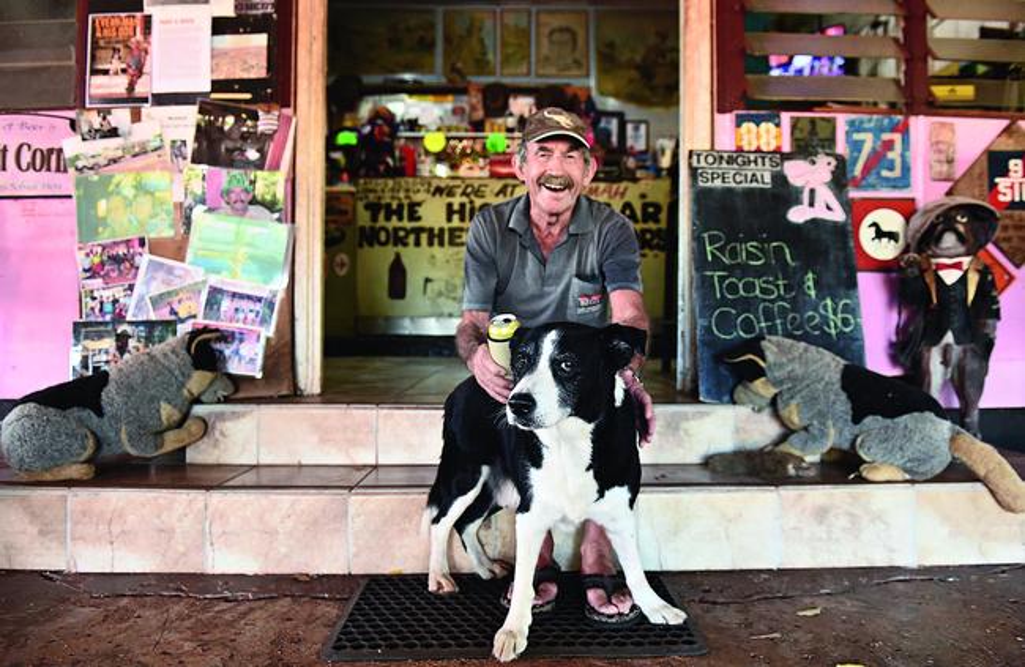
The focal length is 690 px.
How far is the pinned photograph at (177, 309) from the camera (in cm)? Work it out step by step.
Edges: (149, 305), (202, 305)
Physical size ≈ 24.5 cm
Apparent size = 202 - 149 = 53 px
Distance = focal length × physical size / apparent size = 690 × 24.5 / 53 = 319.0 cm
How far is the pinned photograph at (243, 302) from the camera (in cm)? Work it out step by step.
Edges: (204, 298), (276, 312)
Physical size ≈ 33.9 cm
Apparent size = √((276 - 204)² + (312 - 298)²) = 73 px
Distance = focal length × physical size / apparent size = 690 × 33.9 / 73 = 320.4 cm
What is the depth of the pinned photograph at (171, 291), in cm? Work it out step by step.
Edges: (133, 286), (206, 287)
Physical size ≈ 33.4 cm
Apparent size = √((206 - 133)² + (287 - 286)²) = 73 px
Distance = focal length × physical size / apparent size = 690 × 33.4 / 73 = 315.7 cm
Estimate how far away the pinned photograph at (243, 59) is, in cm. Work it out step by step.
Edges: (211, 56), (268, 56)
Physical size ≈ 26.9 cm
Apparent size = 268 - 211 = 57 px
Distance = focal length × physical size / apparent size = 690 × 26.9 / 57 = 325.6 cm
